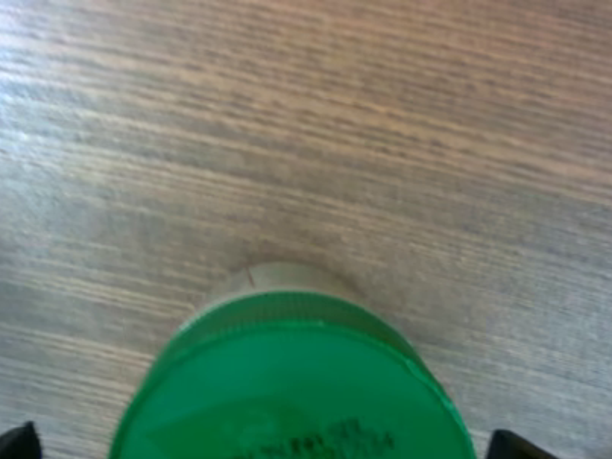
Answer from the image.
Determine the vertical component, in the gripper camera image, of the green-lidded container @ (290, 397)'s offset from the gripper's pointing line. Report lengths in mm. Answer in a sentence.

In end-effector coordinates, the vertical delta from the gripper's pointing axis to the green-lidded container @ (290, 397) is 18 mm up.

